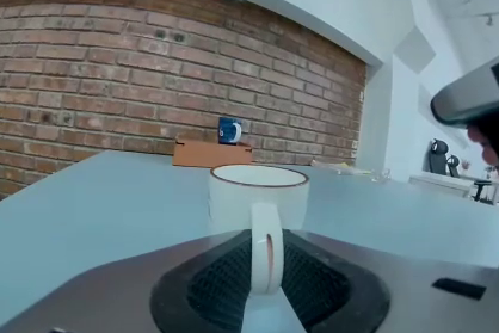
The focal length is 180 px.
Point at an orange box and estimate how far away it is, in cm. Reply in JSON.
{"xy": [198, 154], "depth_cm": 50.7}
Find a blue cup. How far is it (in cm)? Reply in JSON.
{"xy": [229, 128], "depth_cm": 55.0}
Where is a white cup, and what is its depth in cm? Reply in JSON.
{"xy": [262, 198], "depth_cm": 11.2}
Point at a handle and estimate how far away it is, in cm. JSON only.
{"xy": [266, 271], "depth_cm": 9.1}
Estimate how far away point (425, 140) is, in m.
1.54
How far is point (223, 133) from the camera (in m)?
0.55
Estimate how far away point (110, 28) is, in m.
0.46
